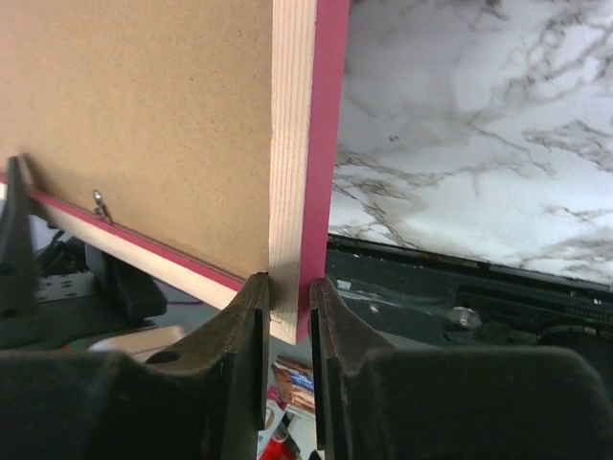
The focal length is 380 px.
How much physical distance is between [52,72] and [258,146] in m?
0.151

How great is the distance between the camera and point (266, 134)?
0.456 ft

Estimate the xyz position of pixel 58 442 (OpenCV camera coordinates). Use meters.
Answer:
(-0.021, 0.017, 0.031)

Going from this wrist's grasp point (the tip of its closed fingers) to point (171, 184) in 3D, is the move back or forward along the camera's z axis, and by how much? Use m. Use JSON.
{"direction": "forward", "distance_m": 0.031}

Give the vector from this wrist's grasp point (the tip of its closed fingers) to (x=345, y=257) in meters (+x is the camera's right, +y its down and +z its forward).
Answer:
(0.042, 0.006, 0.230)

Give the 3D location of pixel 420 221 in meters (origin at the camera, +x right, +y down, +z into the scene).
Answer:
(0.090, -0.008, 0.301)

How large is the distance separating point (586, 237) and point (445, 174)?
3.95 inches

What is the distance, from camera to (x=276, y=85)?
118 millimetres

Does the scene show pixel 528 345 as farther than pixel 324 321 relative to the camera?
Yes

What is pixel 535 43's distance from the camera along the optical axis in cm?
18.7

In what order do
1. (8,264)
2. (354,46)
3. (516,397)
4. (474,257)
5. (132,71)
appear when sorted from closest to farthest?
(516,397) < (132,71) < (8,264) < (354,46) < (474,257)

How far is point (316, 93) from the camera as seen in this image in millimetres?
114

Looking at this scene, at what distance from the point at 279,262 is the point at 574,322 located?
263 millimetres

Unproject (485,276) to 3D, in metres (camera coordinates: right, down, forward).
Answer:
(0.147, 0.037, 0.313)

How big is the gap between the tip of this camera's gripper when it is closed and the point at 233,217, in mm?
40

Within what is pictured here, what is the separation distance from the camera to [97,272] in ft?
0.801

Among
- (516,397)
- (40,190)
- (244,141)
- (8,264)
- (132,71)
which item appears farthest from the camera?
(40,190)

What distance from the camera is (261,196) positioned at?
5.93 inches

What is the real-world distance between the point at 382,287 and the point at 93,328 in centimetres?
26.8

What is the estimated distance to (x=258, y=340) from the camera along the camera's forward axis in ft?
0.381

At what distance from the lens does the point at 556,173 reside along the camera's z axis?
228 millimetres

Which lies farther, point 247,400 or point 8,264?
point 8,264

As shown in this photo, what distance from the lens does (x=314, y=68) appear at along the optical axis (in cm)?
10.9

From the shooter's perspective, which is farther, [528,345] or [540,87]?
[528,345]

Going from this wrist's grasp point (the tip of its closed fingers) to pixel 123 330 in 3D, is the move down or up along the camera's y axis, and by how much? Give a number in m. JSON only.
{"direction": "down", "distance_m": 0.035}

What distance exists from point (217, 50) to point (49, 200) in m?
0.180

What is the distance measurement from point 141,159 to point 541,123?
21.9 centimetres
